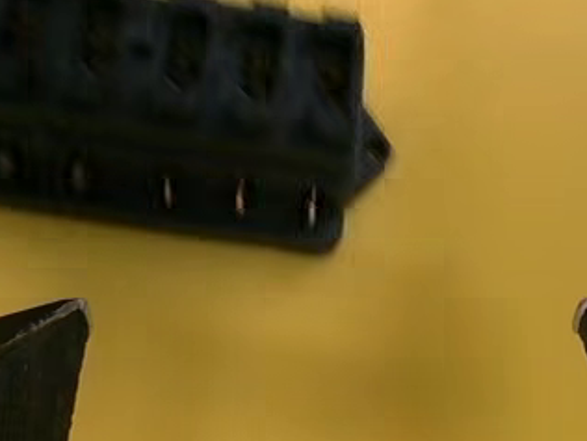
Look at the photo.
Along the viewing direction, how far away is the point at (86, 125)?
I'd say 5.4 in.

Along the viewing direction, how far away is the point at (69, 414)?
I'd say 3.6 in.

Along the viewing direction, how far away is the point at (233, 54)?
I'd say 5.7 in.

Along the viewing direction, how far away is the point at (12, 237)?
I'd say 6.0 in.

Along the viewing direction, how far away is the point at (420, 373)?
I'd say 5.8 in.

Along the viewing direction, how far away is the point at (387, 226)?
I'd say 6.5 in.

